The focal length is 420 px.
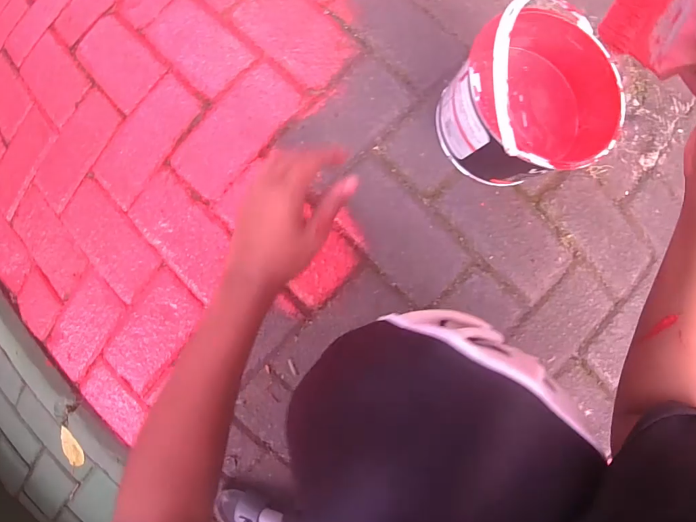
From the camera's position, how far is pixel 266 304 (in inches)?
13.14

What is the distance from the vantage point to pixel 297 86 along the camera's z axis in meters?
0.541

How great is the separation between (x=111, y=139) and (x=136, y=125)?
5.1 cm

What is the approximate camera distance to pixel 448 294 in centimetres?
55.2

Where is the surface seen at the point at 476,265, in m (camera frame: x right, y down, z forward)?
(0.173, 0.006, 0.548)

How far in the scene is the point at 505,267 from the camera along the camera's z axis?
0.545m

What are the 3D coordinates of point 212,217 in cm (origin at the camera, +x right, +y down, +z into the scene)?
(-19.1, -6.2, 56.4)

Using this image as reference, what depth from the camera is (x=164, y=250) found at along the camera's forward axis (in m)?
0.575

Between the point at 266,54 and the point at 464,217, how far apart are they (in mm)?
365

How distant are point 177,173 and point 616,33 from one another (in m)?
0.564

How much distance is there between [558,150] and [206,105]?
484 mm

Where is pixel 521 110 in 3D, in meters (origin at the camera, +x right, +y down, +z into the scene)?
(0.212, -0.188, 0.460)

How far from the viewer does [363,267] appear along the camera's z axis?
0.563m

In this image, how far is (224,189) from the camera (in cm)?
55.9

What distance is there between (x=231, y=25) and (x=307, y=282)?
0.400 m

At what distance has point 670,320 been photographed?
0.807ft

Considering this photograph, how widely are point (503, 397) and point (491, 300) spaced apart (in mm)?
402

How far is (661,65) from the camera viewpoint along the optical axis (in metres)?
0.211
